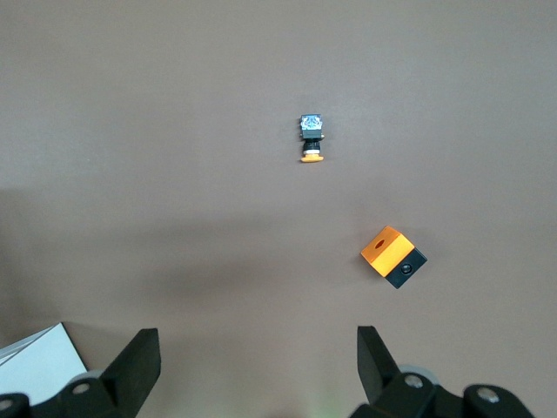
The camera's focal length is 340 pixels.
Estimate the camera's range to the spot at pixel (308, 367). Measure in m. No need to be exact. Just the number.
0.67
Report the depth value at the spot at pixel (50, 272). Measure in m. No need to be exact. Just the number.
0.64
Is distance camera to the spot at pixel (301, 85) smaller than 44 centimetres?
No.
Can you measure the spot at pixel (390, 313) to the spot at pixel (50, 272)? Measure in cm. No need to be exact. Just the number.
65
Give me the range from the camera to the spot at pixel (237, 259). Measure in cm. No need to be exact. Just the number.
63
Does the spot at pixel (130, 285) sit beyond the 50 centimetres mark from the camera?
Yes.
